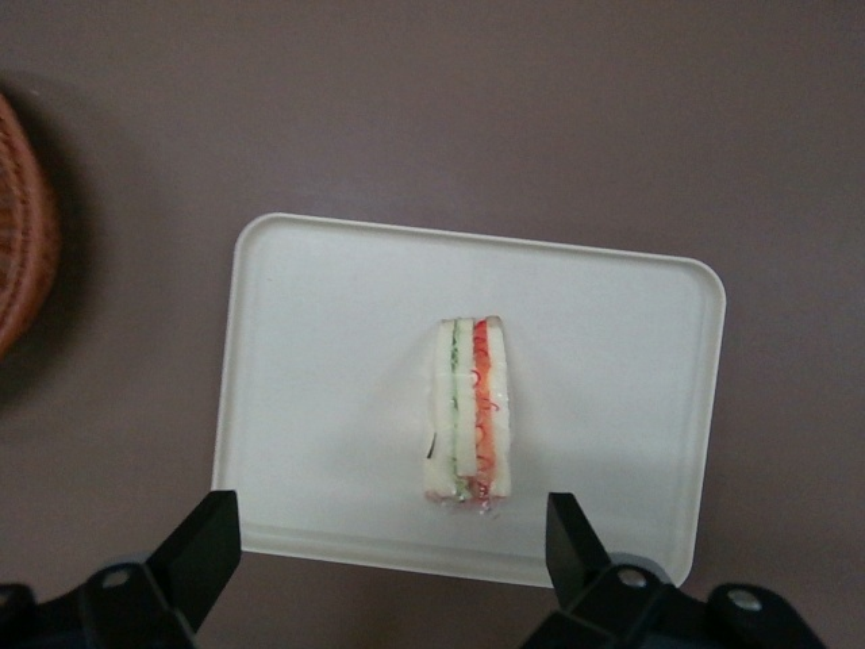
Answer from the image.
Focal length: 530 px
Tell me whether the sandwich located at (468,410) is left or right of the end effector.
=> Right, that's it.
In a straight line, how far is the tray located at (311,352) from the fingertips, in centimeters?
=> Roughly 26.6 cm.
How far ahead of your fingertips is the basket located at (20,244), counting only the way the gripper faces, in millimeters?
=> 243 mm from the fingertips.
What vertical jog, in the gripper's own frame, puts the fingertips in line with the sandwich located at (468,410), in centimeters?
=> You'd move 3.1 cm down.
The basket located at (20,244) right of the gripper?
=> No
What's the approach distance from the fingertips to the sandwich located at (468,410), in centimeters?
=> 18.3 cm.
